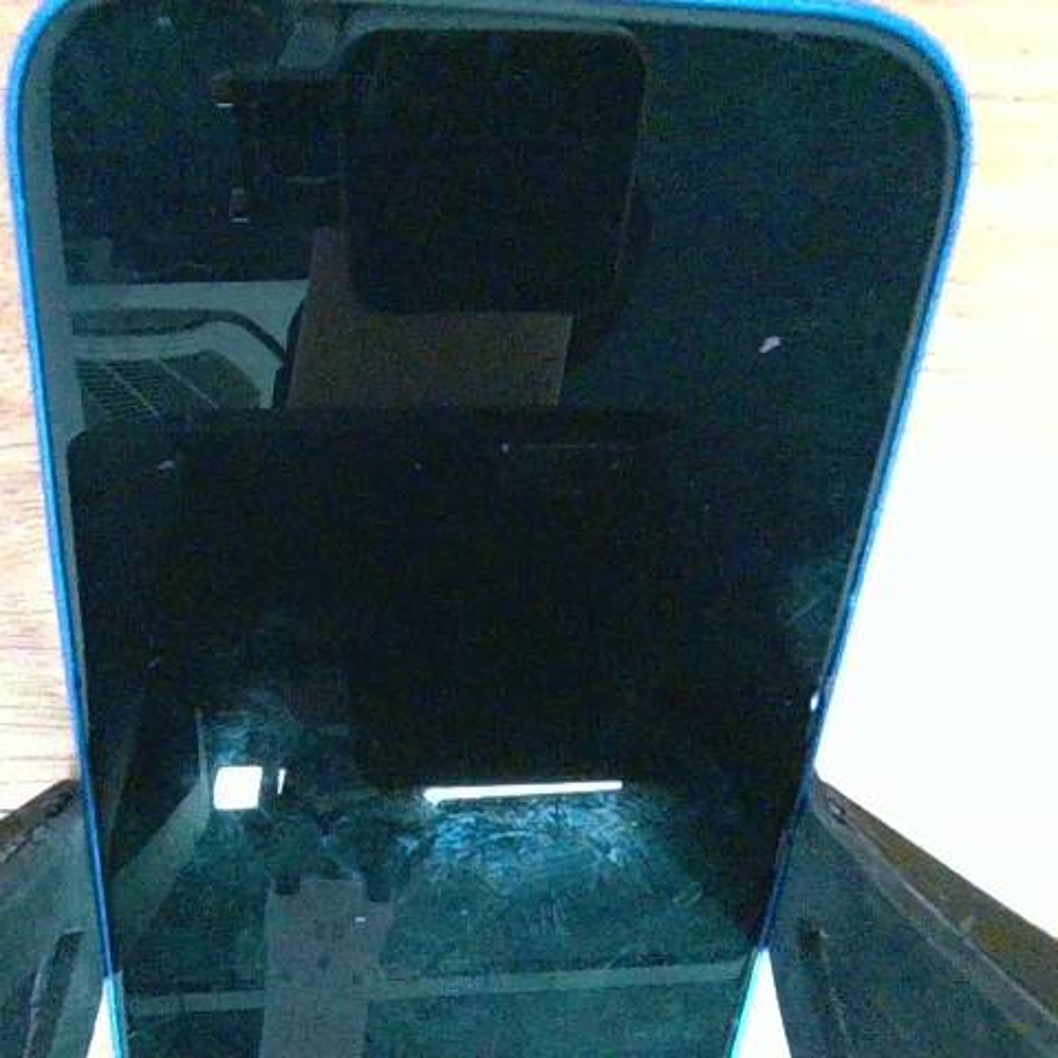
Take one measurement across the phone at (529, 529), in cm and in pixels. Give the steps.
True size: about 7.6 cm
Edges: (51, 529), (869, 529)
Size in the image = 869 - 51 = 818 px
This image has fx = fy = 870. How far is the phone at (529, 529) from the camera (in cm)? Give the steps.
Depth = focal length * true size / size in the image = 870 * 7.6 / 818 = 8.1 cm
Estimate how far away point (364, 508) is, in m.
0.079
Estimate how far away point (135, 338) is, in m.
0.074
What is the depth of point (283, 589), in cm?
8.2
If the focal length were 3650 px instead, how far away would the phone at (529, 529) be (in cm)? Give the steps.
Depth = focal length * true size / size in the image = 3650 * 7.6 / 818 = 33.9 cm
